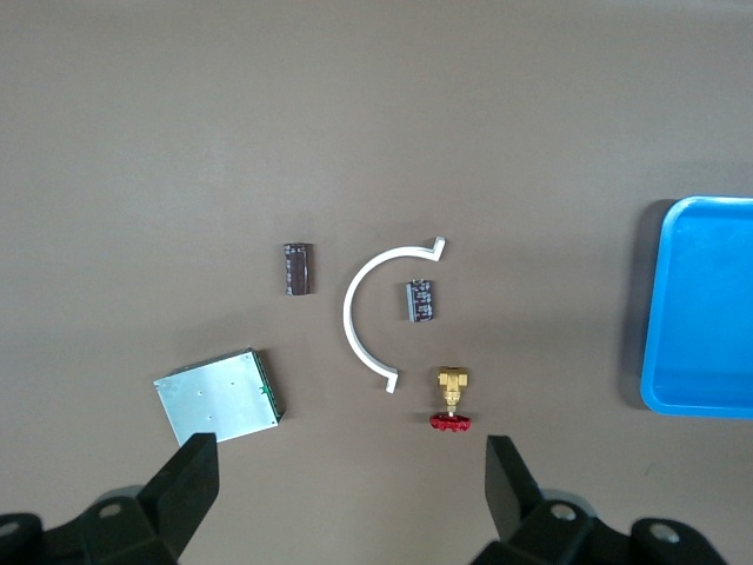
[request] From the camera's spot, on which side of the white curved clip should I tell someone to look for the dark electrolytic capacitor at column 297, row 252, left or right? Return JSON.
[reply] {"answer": "left"}
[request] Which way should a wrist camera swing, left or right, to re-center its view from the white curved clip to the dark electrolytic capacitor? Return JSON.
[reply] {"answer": "left"}
